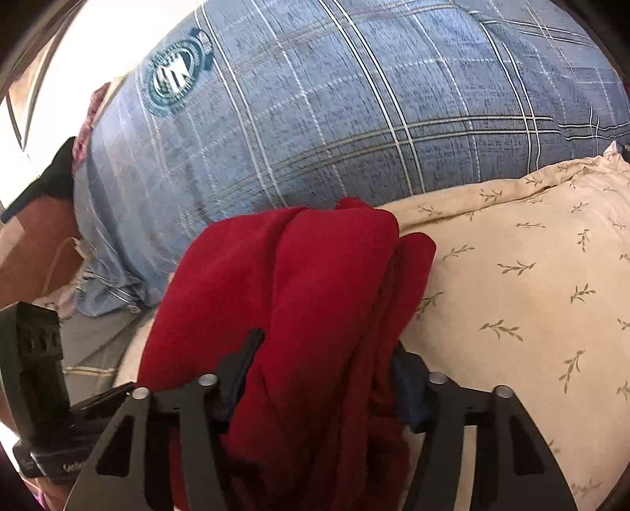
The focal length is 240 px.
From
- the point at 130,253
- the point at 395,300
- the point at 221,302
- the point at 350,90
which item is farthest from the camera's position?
the point at 130,253

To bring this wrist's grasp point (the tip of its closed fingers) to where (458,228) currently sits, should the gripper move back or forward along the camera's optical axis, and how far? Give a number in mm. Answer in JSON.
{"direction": "forward", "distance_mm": 46}

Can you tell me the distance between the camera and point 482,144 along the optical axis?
179 millimetres

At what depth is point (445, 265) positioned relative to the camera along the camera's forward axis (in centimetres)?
15.8

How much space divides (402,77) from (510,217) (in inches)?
6.49

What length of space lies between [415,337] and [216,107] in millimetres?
322

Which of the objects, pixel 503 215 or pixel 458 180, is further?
pixel 458 180

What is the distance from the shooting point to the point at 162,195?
0.304 meters

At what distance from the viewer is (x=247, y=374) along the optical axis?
8.6 cm

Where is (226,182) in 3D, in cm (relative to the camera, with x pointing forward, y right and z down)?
(27.2, -11.5, -10.7)

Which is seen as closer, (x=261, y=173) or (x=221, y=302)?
(x=221, y=302)

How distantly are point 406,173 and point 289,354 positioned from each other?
0.701 ft

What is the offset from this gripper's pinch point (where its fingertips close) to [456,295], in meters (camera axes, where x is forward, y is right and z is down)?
(0.008, 0.086, -0.019)

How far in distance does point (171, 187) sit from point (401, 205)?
0.312 meters

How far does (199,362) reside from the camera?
0.418 ft

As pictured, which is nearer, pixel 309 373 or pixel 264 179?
pixel 309 373

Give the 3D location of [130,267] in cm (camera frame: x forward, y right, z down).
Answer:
(40.2, -40.4, -0.3)

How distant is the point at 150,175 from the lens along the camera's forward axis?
11.65 inches

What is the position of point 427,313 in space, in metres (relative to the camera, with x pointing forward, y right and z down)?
(0.140, 0.068, 0.028)

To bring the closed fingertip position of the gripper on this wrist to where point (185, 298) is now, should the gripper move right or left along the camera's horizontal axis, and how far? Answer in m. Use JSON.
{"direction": "left", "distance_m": 0.092}

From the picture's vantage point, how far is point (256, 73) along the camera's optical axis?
20.4 cm

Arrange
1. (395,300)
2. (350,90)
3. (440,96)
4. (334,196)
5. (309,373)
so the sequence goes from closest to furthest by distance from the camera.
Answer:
(309,373) → (395,300) → (440,96) → (350,90) → (334,196)

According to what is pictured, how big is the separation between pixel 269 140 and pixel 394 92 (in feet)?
0.471

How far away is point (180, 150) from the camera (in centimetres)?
26.7

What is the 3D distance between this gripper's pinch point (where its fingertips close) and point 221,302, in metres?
0.064

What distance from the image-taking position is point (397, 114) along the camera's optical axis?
19.3 cm

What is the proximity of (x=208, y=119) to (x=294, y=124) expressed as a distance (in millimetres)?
123
